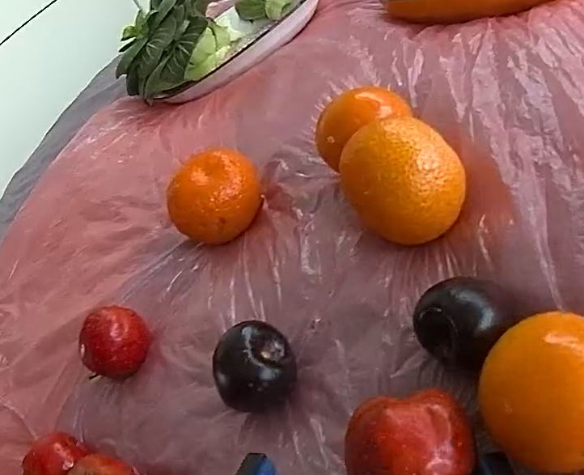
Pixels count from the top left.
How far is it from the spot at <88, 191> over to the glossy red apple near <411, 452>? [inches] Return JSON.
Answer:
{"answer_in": 11.8}
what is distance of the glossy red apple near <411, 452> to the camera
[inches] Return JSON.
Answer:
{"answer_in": 3.7}
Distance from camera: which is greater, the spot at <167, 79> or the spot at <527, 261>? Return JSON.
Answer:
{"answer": "spot at <167, 79>"}
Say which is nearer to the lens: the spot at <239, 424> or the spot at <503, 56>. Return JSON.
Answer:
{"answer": "spot at <239, 424>"}
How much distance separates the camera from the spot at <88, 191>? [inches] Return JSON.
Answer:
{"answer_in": 13.0}
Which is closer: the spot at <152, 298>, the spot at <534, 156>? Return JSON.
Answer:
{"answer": "spot at <534, 156>"}
